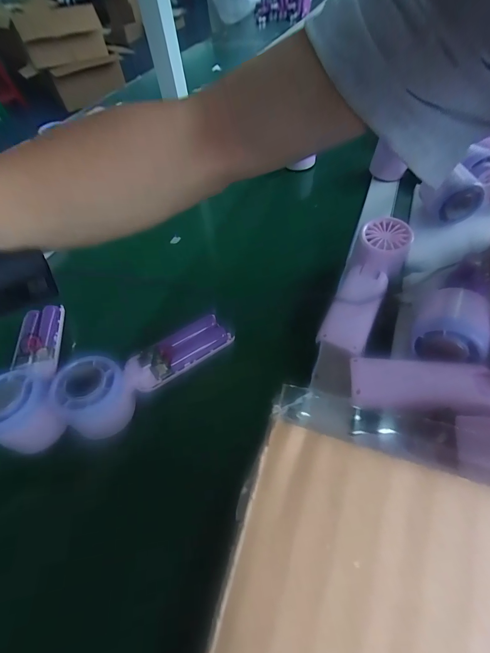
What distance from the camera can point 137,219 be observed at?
224 millimetres

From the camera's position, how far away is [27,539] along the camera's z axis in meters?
0.313

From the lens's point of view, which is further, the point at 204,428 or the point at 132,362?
the point at 204,428

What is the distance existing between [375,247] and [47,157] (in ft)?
0.946

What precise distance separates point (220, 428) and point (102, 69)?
2624 mm

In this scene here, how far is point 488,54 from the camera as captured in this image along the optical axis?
15.9 centimetres

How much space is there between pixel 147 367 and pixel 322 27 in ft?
0.880

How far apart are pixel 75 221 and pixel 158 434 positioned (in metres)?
0.274

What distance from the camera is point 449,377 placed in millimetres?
238

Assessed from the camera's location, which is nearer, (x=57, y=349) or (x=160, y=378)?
(x=160, y=378)

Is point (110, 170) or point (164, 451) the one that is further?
point (164, 451)

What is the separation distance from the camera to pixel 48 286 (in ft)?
0.625

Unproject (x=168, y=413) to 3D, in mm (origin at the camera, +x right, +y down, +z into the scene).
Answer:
(-101, 115, 392)

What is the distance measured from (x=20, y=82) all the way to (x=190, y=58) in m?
1.579

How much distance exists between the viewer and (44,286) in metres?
0.188

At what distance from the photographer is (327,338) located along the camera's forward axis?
27.8cm

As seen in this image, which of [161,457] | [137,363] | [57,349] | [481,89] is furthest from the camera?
[161,457]

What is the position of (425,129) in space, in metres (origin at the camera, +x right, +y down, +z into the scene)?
(0.116, -0.127, 0.192)

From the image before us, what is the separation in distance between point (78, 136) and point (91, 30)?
2264 mm

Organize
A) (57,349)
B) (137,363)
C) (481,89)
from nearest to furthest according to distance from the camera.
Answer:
(481,89), (137,363), (57,349)

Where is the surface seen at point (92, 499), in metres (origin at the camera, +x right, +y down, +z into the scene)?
(-0.174, 0.198, 0.341)

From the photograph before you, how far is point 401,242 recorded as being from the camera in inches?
12.27

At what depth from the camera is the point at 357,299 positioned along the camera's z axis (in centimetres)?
29.4
